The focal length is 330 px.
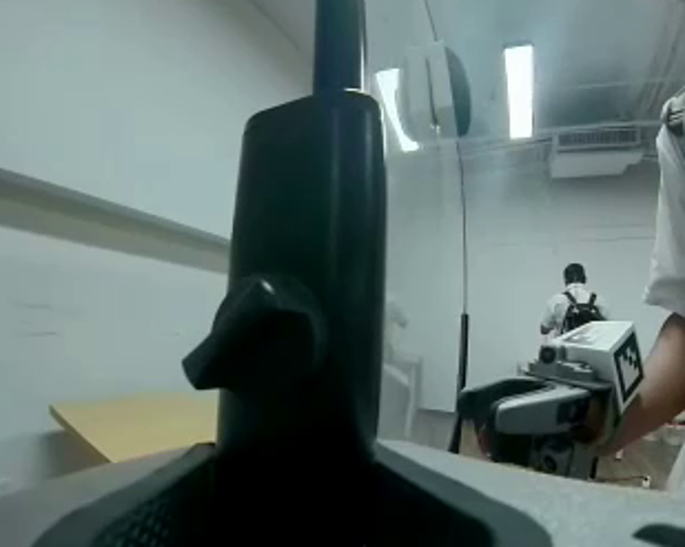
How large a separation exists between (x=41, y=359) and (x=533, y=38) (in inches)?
154.32

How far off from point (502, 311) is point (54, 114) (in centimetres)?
448.3

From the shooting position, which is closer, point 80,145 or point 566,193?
point 80,145

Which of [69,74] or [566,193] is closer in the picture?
[69,74]

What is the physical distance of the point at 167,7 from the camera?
50.67 inches

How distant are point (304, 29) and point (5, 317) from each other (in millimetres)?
2564

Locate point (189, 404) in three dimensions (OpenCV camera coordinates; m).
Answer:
(-0.633, 0.559, 1.259)

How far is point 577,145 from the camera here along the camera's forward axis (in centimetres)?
321.5

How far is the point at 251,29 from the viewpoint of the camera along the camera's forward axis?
186.0 cm

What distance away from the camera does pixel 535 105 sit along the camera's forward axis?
333.9cm

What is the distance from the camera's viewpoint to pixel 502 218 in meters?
4.224

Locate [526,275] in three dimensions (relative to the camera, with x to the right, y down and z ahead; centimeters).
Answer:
(227.3, 1.8, 401.1)

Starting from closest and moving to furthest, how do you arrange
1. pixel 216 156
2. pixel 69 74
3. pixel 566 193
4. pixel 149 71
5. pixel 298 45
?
pixel 69 74
pixel 149 71
pixel 216 156
pixel 298 45
pixel 566 193

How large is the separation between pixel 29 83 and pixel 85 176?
1.339ft

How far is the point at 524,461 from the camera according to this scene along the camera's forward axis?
292 mm

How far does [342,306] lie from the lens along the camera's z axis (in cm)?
10.0

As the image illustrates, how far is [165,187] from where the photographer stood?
1.351 meters
